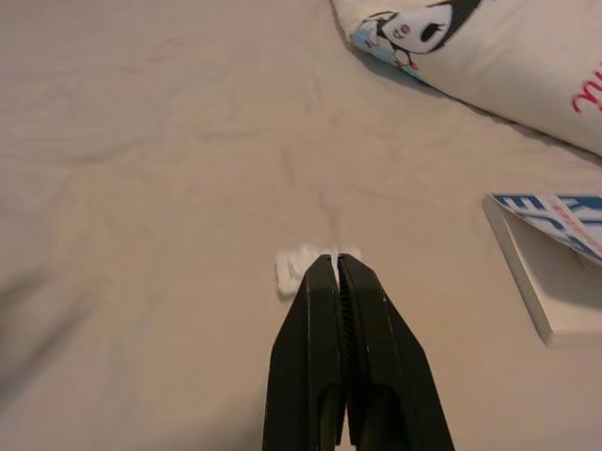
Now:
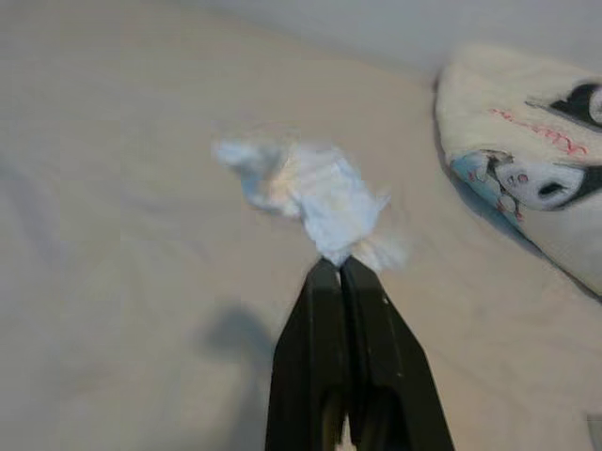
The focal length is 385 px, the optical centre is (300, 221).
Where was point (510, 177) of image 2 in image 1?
[394, 30]
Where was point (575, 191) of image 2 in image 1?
[448, 25]
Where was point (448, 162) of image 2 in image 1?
[348, 38]
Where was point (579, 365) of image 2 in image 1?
[475, 166]
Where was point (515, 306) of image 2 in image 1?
[422, 139]
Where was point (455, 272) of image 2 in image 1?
[369, 128]
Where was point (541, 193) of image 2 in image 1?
[423, 36]
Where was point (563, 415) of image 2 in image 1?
[463, 202]
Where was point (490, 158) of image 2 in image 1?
[378, 20]
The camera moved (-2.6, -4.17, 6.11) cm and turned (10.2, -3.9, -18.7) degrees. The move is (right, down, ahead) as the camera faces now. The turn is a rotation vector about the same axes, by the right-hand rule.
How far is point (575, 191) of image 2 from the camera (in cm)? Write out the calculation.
Same point in image 1: (448, 25)
Lens distortion: small
With the camera's turn undone = (448, 25) rotated by (-10.2, 3.9, 18.7) degrees = (512, 158)
Parallax in x = 512 − 575 = -63 px
Pixels from centre = 512 − 300 = 212 px
Depth = (focal length × move right − pixels from centre × move ahead) ÷ parallax = (385 × (-2.6) − 212 × 6.11) ÷ (-63) = (-1001 − 1295.32) ÷ (-63) = -2296.32 ÷ (-63) = 36.4 cm
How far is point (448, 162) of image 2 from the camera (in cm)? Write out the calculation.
Same point in image 1: (348, 38)
Lens distortion: small
With the camera's turn undone = (348, 38) rotated by (-10.2, 3.9, 18.7) degrees = (414, 140)
Parallax in x = 414 − 448 = -34 px
Pixels from centre = 414 − 300 = 114 px
Depth = (focal length × move right − pixels from centre × move ahead) ÷ parallax = (385 × (-2.6) − 114 × 6.11) ÷ (-34) = (-1001 − 696.54) ÷ (-34) = -1697.54 ÷ (-34) = 49.9 cm
